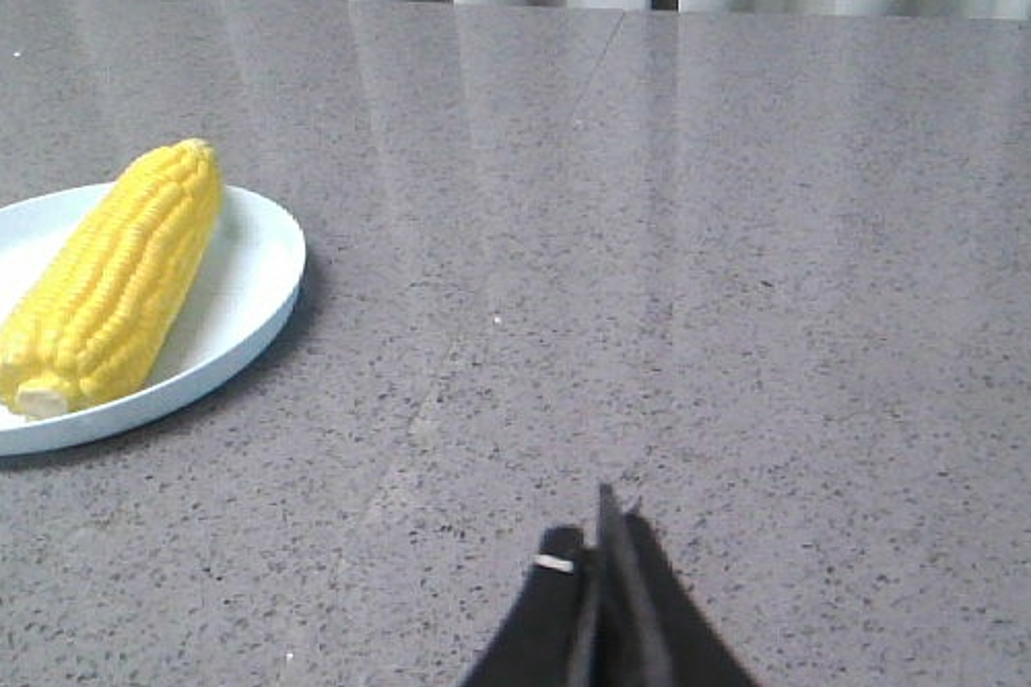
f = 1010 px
The real width of the corn is roughly 52 millimeters.
The corn has a depth from the camera of 359 millimeters.
